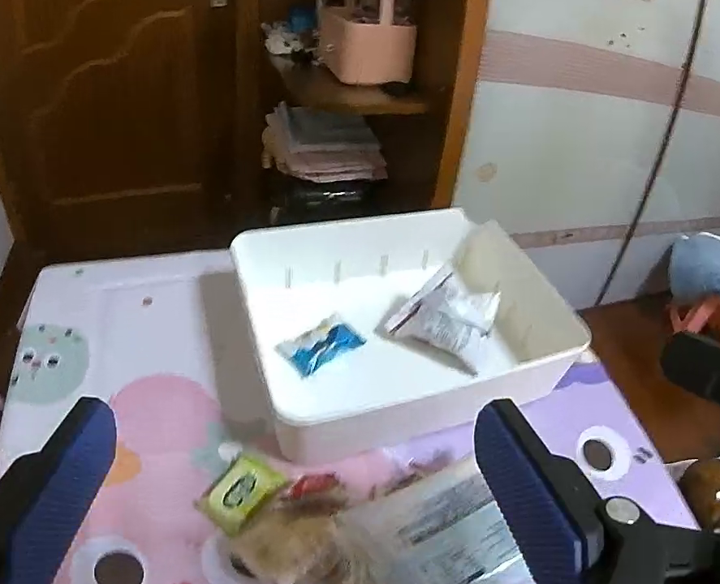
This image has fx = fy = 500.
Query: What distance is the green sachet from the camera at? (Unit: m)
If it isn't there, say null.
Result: 0.379 m
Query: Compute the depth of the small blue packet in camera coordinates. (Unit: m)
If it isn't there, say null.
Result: 0.500 m
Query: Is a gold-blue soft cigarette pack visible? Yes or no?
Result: no
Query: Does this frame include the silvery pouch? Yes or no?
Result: yes
